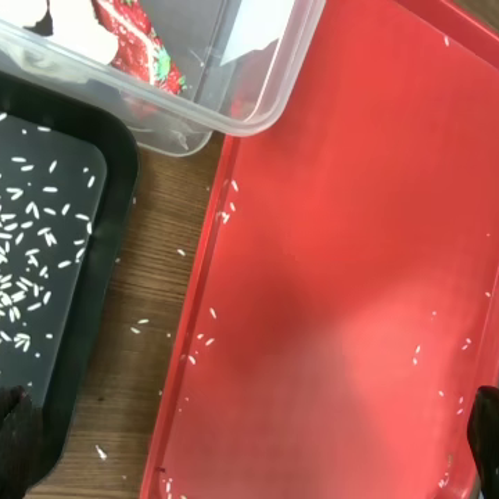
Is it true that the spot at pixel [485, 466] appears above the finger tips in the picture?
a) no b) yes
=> a
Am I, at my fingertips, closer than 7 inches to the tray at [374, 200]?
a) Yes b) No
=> b
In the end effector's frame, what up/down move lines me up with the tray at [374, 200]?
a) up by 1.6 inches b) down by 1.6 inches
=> b
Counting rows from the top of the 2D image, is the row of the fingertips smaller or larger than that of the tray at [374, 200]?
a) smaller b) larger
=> b
